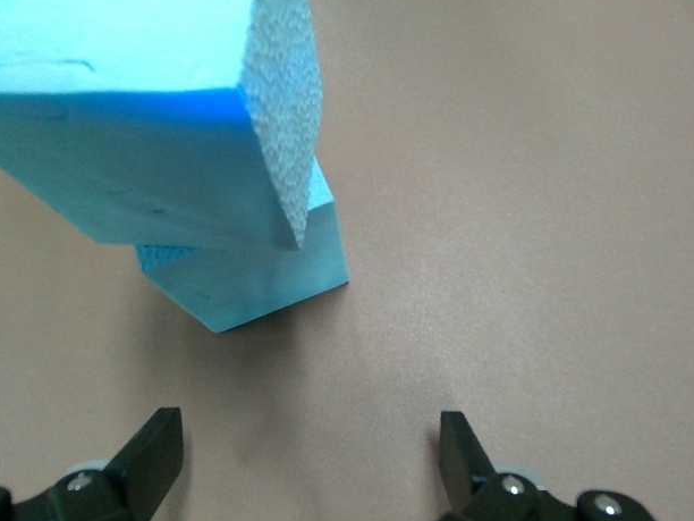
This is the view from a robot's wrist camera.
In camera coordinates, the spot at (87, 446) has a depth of 6.5 in.
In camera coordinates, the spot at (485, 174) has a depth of 8.1 in.
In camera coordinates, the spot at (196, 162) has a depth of 3.3 in.
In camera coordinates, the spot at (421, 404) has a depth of 6.5 in.
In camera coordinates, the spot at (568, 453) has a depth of 6.1 in.
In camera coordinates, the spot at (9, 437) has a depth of 6.6 in.
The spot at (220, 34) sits 2.8 in from the camera.
